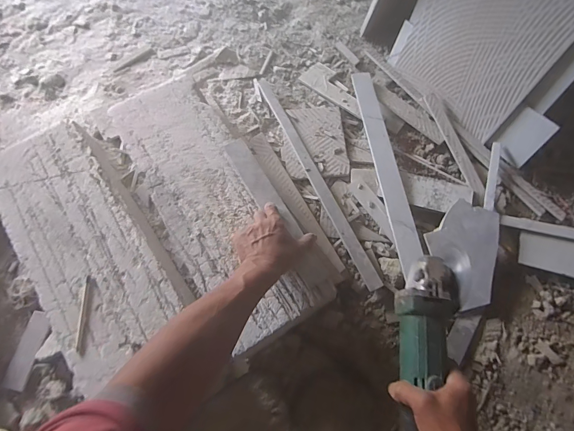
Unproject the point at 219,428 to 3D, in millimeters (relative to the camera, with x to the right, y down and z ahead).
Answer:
(-116, 377, 614)

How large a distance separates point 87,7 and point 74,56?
205 millimetres

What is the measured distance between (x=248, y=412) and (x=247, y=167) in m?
0.45

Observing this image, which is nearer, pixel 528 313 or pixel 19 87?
pixel 528 313

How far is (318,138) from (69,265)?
0.56 m

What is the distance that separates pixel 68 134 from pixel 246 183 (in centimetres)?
40.3

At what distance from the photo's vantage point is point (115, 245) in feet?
2.15

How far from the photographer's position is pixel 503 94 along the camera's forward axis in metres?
0.69

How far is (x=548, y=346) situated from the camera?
0.60m

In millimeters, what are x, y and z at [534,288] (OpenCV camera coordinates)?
(517, 152, 653)

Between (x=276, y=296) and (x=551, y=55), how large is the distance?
0.69 meters

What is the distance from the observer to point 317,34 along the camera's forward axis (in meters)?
0.96

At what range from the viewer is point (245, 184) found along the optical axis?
66.8 cm

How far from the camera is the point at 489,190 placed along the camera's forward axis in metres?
0.71

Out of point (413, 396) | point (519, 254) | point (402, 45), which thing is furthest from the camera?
point (402, 45)

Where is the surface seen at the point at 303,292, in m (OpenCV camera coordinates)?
(0.031, 0.132, 0.582)

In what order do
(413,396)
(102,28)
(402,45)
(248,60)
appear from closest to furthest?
(413,396), (402,45), (248,60), (102,28)

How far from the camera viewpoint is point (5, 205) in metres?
0.71

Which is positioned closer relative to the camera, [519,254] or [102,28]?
[519,254]

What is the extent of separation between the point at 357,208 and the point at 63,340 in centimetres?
58.4

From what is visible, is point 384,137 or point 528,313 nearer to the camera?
point 528,313

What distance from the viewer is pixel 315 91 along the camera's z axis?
0.89 metres

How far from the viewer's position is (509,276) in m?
0.65
